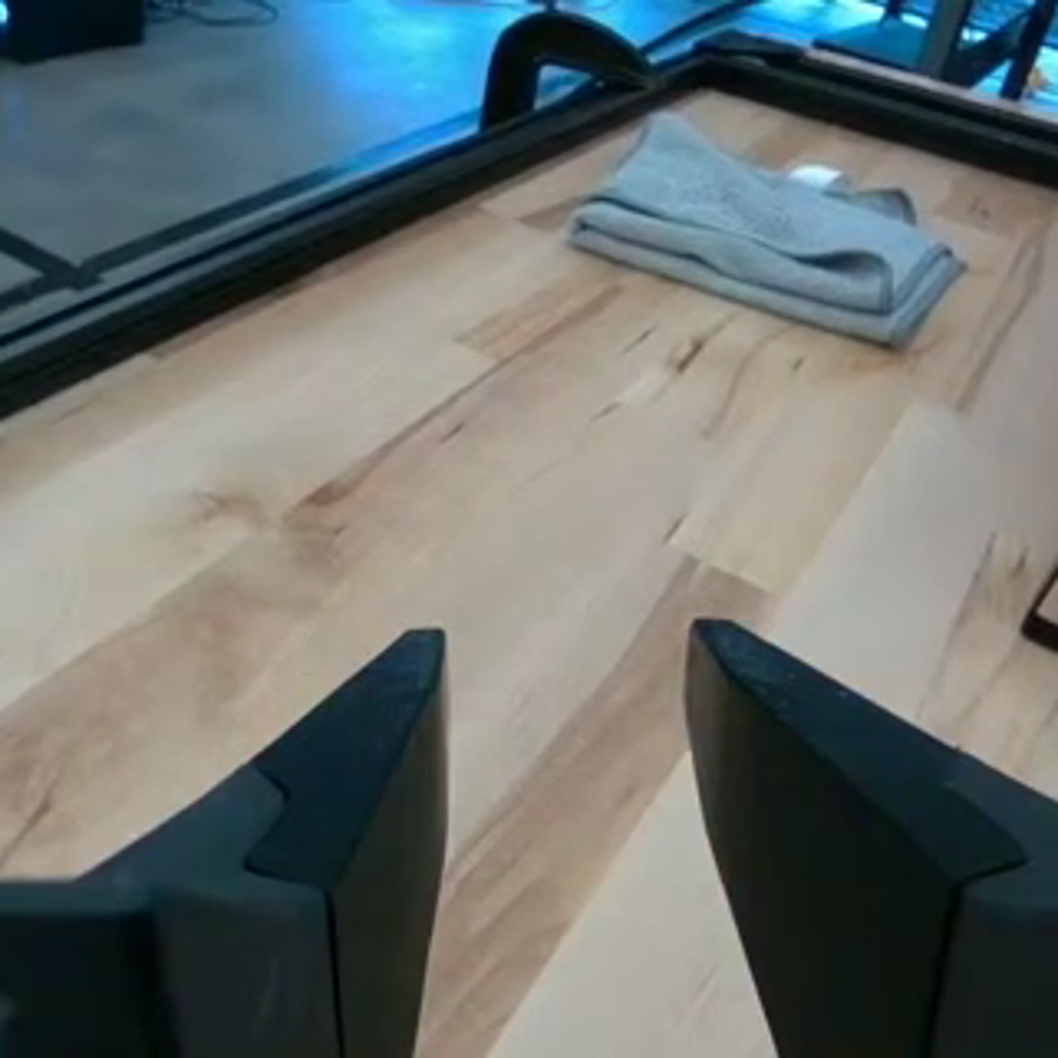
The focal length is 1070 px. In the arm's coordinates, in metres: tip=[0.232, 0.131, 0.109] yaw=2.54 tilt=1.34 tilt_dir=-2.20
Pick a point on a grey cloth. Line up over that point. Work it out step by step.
Grey cloth: pixel (819, 255)
Spot straight below the gripper: below the picture
Error right in the picture ≈ 0.153 m
Error up in the picture ≈ 0.360 m
Picture right, in the arm's axes = (cos(yaw), sin(yaw)) = (cos(2.54), sin(2.54)) = (-0.824, 0.566)
Picture up, in the arm's axes = (-sin(yaw), cos(yaw)) = (-0.566, -0.824)
Move = error right × picture right + error up × picture up = 0.153 × (-0.824, 0.566) + 0.360 × (-0.566, -0.824) = (-0.330, -0.210) m
Goal = tip + move = (0.232, 0.131) + (-0.330, -0.210) = (-0.098, -0.079) m
Length of the move = √((-0.330)² + (-0.210)²) = 0.391 m
Lined up before moving (within 0.02 m)? 0.391 ≥ 0.02, so no
